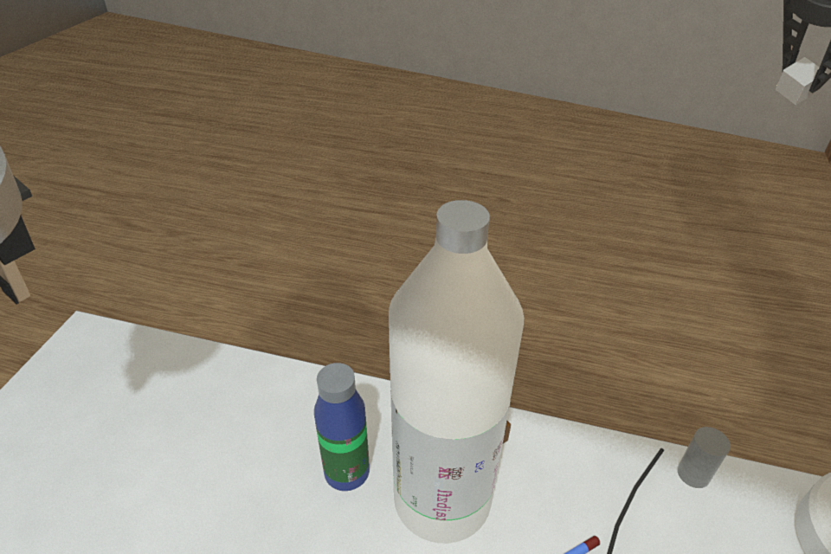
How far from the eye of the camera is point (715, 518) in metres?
0.546

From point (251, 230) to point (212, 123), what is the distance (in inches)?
33.49

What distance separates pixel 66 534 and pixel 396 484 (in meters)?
0.286

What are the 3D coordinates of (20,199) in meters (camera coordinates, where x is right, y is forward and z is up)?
(-0.199, 0.313, 0.039)

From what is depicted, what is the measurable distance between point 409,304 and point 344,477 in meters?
0.237

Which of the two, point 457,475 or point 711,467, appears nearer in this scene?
point 457,475

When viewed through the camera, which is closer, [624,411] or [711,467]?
[711,467]

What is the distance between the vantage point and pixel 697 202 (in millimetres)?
2364

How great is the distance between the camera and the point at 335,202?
2.340 meters

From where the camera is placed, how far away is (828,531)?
0.502 meters

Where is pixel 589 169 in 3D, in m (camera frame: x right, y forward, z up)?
(0.710, 2.532, 0.439)

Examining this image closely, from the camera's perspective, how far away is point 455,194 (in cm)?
238.9

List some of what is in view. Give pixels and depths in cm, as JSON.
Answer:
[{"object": "cylinder", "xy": [703, 457], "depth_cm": 54.0}]

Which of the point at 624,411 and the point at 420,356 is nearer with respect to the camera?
the point at 420,356

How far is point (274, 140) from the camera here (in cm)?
268.1

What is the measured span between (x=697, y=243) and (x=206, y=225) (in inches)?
68.39

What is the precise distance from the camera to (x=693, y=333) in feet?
6.082

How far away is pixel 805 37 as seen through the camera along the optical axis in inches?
95.38
